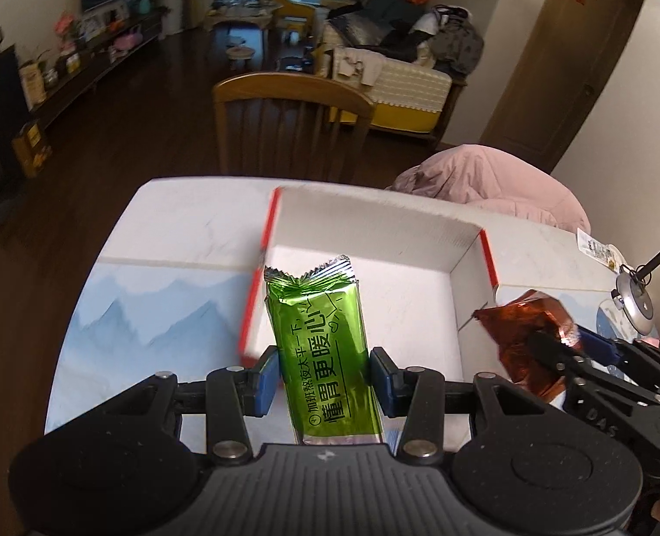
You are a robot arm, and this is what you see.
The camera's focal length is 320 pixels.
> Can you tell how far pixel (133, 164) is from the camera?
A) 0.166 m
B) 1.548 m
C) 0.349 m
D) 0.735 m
B
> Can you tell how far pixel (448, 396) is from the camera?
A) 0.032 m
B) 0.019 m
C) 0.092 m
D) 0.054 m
C
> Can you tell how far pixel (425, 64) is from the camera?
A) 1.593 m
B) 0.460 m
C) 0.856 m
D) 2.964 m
A
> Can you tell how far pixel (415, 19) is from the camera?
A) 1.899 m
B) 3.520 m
A
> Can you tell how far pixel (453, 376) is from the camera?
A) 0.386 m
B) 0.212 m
A
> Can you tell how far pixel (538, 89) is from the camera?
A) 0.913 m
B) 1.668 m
B
